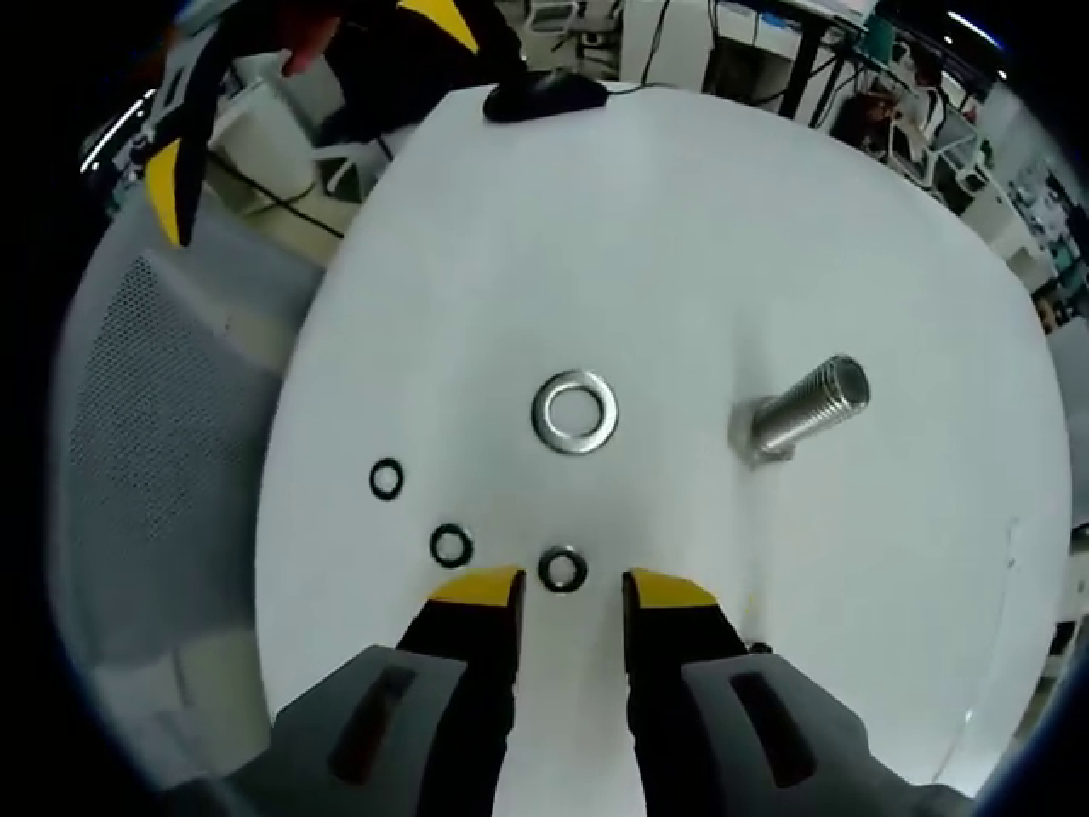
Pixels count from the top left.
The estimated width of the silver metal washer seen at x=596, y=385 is 36 millimetres.
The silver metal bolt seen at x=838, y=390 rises 65 millimetres from the table.
